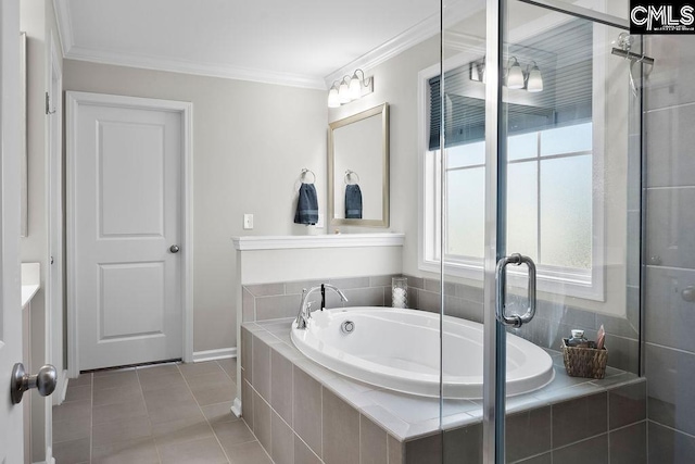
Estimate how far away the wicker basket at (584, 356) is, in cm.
125.2
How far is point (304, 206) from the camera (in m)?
4.19
